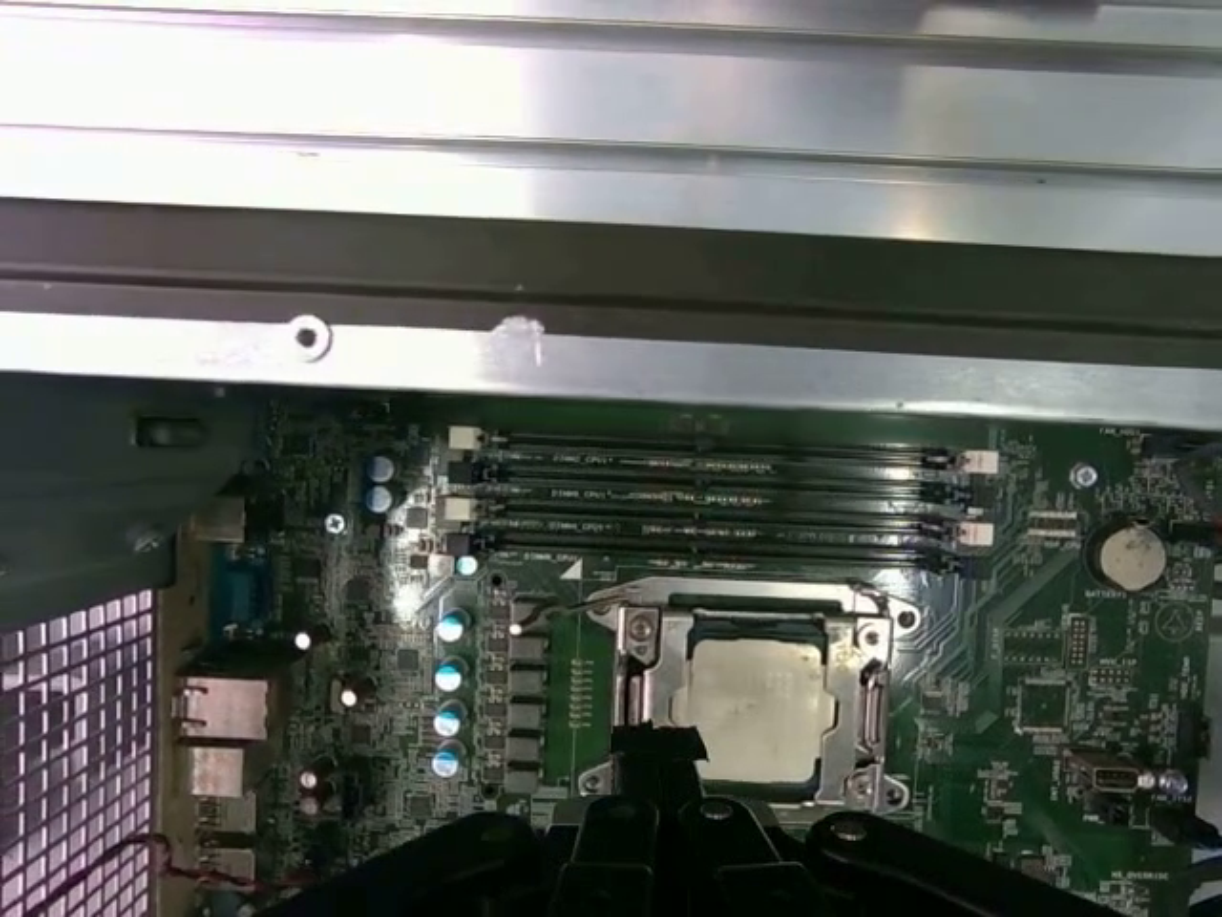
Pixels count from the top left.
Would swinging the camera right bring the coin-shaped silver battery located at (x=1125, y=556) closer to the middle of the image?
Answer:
yes
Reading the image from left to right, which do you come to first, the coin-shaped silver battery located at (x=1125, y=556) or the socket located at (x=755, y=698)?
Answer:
the socket
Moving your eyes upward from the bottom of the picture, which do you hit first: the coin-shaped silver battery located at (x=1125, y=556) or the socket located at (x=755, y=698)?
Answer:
the socket
